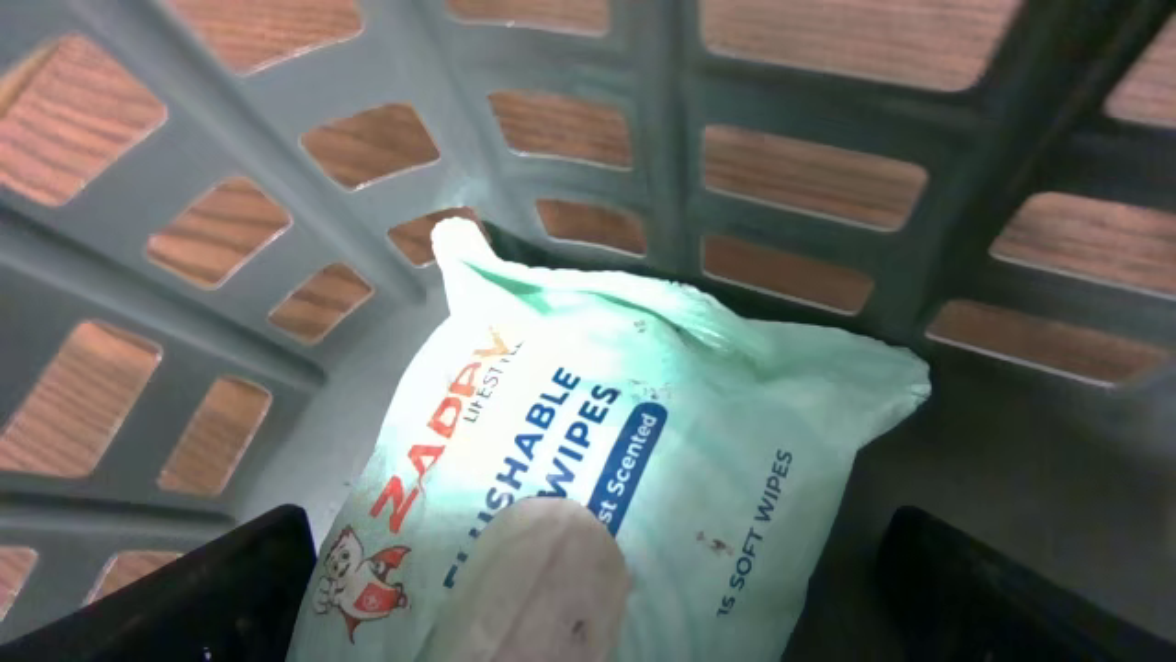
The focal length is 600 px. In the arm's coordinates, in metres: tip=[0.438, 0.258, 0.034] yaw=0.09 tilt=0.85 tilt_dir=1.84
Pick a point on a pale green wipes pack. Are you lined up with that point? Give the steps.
Pale green wipes pack: pixel (594, 392)
Spot straight below the gripper: (585, 543)
Offset right in the image: about 0.006 m
Offset up in the image: about 0.019 m
Image right, in the arm's axes = (cos(yaw), sin(yaw)) = (cos(0.09), sin(0.09)) = (0.996, 0.090)
Image up, in the arm's axes = (-sin(yaw), cos(yaw)) = (-0.090, 0.996)
Move = offset right * image right + offset up * image up = 0.006 * (0.996, 0.090) + 0.019 * (-0.090, 0.996) = (0.004, 0.019) m
Goal = tip + move = (0.438, 0.258) + (0.004, 0.019) = (0.442, 0.277) m
Length of the move = sqrt(0.004^2 + 0.019^2) = 0.019 m
Lined up (within 0.02 m)? 0.019 < 0.02, so yes
